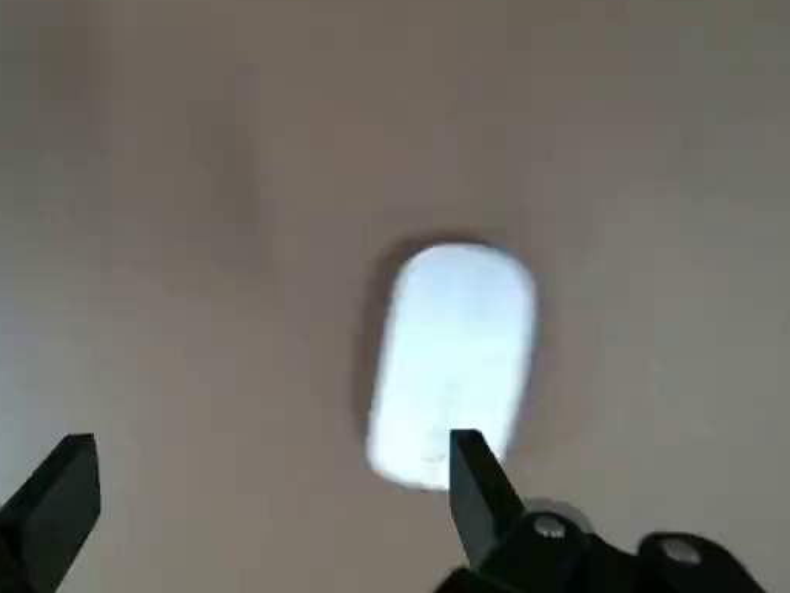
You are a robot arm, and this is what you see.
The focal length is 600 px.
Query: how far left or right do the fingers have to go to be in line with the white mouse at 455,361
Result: Around 7.0 centimetres to the right.
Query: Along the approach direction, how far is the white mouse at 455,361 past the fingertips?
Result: About 10.0 centimetres.
